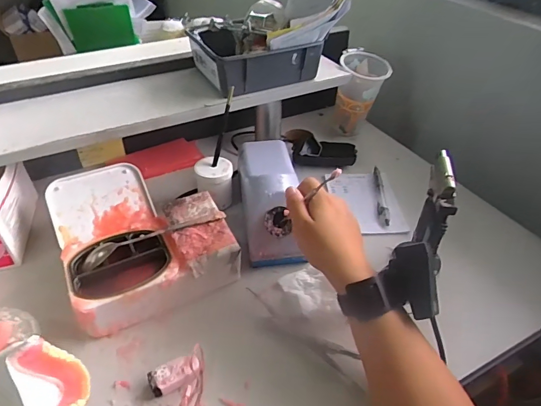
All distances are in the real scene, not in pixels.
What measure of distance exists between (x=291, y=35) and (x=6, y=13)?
210.2 centimetres

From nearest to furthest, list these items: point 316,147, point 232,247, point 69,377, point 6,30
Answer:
point 69,377, point 232,247, point 316,147, point 6,30

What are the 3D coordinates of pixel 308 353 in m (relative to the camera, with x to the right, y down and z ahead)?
(0.041, 0.161, 0.425)

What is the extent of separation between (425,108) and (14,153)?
2.350 feet

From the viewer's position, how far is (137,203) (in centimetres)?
55.0

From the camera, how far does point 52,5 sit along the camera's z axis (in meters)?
0.725

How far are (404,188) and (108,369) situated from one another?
49.9 cm

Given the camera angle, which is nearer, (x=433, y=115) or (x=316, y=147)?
(x=316, y=147)

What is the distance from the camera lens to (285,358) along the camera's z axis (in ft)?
1.383

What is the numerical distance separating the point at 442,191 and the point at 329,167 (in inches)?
10.15

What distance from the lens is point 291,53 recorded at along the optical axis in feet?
1.865

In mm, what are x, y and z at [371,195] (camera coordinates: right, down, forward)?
(158, -12, 619)

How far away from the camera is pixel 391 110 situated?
893mm

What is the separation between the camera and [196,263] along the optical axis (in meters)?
0.452

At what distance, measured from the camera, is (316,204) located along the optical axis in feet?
1.322

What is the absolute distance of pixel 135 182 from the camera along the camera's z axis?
1.831ft

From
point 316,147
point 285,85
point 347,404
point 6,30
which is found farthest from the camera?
point 6,30

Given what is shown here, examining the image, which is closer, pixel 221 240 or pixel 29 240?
pixel 221 240

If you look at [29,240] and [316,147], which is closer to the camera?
[29,240]

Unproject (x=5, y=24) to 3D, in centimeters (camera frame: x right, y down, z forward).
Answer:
(-133.9, -90.0, 200.2)

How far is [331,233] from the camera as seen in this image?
0.385m

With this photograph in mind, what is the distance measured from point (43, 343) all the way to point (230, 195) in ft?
1.163

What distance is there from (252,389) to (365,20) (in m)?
0.765
